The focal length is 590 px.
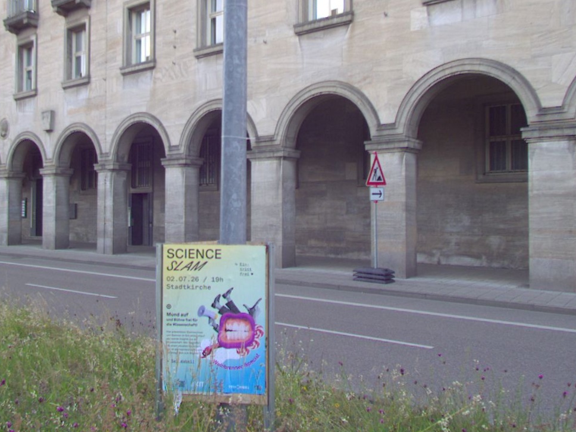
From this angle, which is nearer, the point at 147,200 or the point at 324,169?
the point at 324,169

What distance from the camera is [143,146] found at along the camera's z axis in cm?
2520

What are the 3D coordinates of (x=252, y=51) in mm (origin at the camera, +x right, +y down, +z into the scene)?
(-223, -978, 3609)

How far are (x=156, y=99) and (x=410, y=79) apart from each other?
884cm

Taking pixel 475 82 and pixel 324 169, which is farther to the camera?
pixel 324 169

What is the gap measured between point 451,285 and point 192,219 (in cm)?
865

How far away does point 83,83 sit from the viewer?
21802 mm

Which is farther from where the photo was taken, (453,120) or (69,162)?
(69,162)

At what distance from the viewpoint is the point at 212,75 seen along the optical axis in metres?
18.3

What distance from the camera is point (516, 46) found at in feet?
44.6

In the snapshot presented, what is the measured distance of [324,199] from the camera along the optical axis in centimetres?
2010

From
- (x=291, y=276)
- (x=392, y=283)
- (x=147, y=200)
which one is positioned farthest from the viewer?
(x=147, y=200)

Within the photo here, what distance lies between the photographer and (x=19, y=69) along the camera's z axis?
24624mm

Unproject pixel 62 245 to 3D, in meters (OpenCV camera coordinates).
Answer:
(-9.21, 1.19, 23.25)

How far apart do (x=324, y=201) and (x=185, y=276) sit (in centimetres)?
591

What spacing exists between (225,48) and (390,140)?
11.9 meters

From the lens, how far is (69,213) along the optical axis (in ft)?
77.4

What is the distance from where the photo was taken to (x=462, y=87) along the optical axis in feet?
58.0

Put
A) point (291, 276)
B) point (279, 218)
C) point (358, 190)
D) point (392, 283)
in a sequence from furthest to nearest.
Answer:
point (358, 190) → point (279, 218) → point (291, 276) → point (392, 283)

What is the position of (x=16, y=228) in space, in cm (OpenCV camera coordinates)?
(-1221, 56, 2540)

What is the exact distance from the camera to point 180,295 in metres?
11.9

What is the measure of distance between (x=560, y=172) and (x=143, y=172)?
16.8 m

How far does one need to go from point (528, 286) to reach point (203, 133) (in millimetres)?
10450
